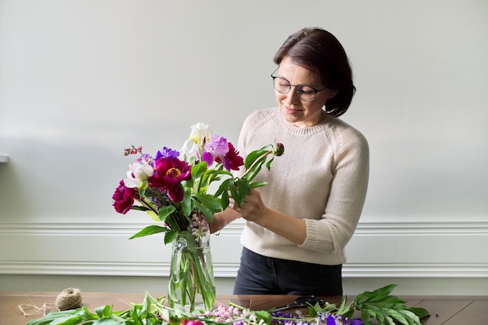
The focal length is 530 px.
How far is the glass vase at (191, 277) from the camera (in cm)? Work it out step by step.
Edges: (191, 234), (191, 312)
Real span: about 18.7 cm
Apparent span = 312 - 234 = 78 px
Depth = focal length * real span / apparent span = 530 * 18.7 / 78 = 127.1 cm
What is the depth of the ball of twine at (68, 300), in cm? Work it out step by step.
Edges: (55, 300), (82, 300)
Real span: about 7.3 cm
Apparent span = 82 - 55 = 27 px
Depth = focal length * real span / apparent span = 530 * 7.3 / 27 = 143.3 cm
